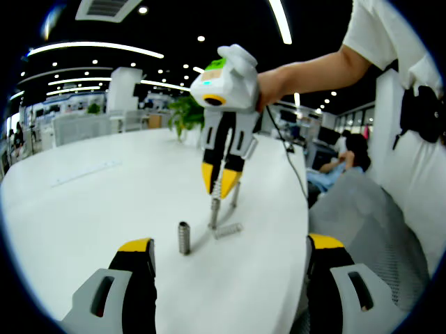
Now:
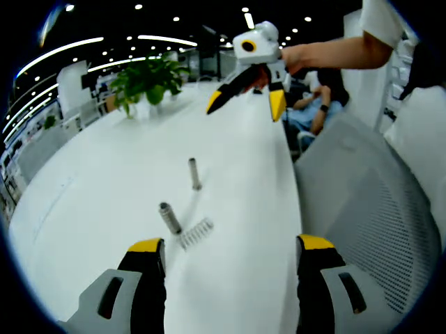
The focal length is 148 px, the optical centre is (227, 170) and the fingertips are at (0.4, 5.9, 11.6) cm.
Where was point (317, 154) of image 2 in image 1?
[327, 201]
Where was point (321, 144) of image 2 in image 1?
[332, 194]
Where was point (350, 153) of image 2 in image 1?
[354, 201]
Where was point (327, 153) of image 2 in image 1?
[335, 200]
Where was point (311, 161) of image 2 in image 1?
[322, 207]
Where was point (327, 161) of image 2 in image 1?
[334, 206]
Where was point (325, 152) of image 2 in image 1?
[334, 200]
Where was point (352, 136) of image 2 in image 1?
[357, 187]
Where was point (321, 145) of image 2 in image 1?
[332, 195]
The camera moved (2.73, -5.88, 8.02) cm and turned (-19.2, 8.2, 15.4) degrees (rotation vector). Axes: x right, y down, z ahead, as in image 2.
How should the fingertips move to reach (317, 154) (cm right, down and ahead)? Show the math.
In image 1: (327, 201)
Lens distortion: too large to triangulate
Depth ≈ 24.5 cm
Right of the camera ≈ 17.2 cm
Down from the camera ≈ -3.0 cm
From the fingertips = (right, down, depth) - fingertips = (17.2, -3.0, 24.5) - (0.4, 5.9, 11.6) = (16.8, -8.9, 12.9) cm
Between the fingers? no
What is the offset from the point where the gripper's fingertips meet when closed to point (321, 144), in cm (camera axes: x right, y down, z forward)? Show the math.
In image 1: (332, 194)
Lens distortion: too large to triangulate
Depth ≈ 23.9 cm
Right of the camera ≈ 17.9 cm
Down from the camera ≈ -5.0 cm
From the fingertips = (right, down, depth) - fingertips = (17.9, -5.0, 23.9) - (0.4, 5.9, 11.6) = (17.5, -10.9, 12.3) cm
Between the fingers? no
